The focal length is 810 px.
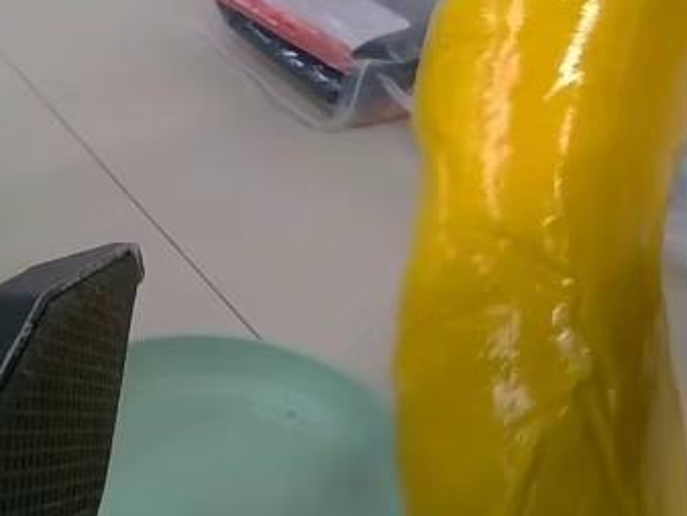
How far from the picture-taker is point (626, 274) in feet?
0.291

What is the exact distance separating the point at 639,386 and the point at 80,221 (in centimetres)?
40.7

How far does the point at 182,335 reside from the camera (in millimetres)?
387

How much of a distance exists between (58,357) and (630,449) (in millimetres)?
58

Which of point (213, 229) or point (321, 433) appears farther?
point (213, 229)

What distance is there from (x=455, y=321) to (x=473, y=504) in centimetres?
1.8

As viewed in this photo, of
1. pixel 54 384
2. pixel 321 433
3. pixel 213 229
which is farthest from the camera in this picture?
pixel 213 229

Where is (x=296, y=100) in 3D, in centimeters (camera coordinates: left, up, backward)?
(3.5, 11.5, -58.6)

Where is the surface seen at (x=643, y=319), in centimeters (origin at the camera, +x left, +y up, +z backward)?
(-3.3, -0.7, -9.0)

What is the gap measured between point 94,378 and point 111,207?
398 millimetres

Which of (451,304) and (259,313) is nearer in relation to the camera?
(451,304)

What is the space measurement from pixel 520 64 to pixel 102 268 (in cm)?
5.1

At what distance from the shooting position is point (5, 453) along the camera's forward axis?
0.210ft

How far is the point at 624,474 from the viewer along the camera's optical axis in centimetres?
8.4

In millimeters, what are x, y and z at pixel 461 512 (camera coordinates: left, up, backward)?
(-11, -25, -80)

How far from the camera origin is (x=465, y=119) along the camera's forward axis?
91mm

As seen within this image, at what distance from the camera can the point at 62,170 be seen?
48.9cm

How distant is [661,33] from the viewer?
93mm

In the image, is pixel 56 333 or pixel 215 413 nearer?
pixel 56 333

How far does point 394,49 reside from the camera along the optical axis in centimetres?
56.5

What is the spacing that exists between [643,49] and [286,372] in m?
0.285

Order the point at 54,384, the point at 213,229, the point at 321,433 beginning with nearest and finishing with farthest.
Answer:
1. the point at 54,384
2. the point at 321,433
3. the point at 213,229

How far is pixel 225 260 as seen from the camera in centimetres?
43.8
